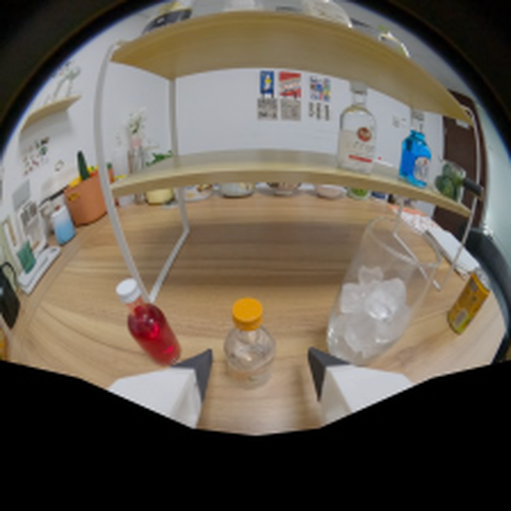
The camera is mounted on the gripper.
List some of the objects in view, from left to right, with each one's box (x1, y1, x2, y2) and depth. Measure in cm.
- red liquid bottle: [116, 278, 180, 365]; 13.7 cm
- clear bottle with orange cap: [224, 299, 276, 388]; 12.2 cm
- glass pitcher: [326, 217, 440, 365]; 9.5 cm
- ice cube: [328, 315, 347, 344]; 14.7 cm
- clear liquor bottle: [338, 82, 376, 173]; 13.9 cm
- ice cube: [340, 283, 365, 313]; 12.6 cm
- ice cube: [344, 313, 379, 356]; 12.3 cm
- ice cube: [358, 265, 383, 285]; 11.1 cm
- ice cube: [363, 278, 406, 319]; 10.5 cm
- ice cube: [376, 306, 411, 344]; 11.3 cm

